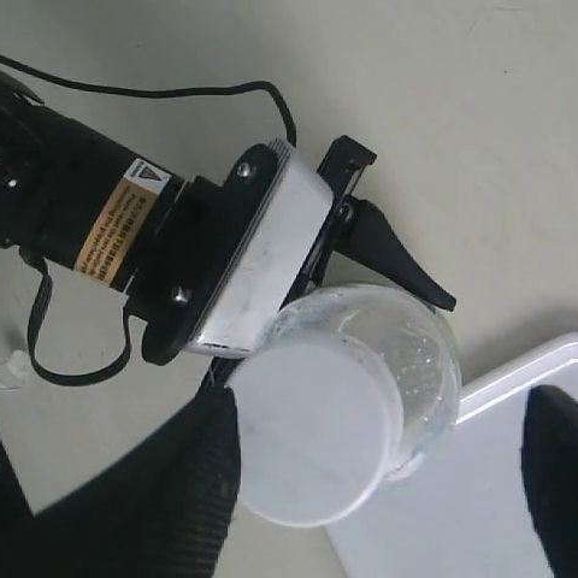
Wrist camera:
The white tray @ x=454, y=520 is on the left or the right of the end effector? right
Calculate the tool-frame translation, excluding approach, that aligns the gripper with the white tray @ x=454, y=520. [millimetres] right: 44 mm, down: 177 mm
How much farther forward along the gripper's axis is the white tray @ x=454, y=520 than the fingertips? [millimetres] 163 mm
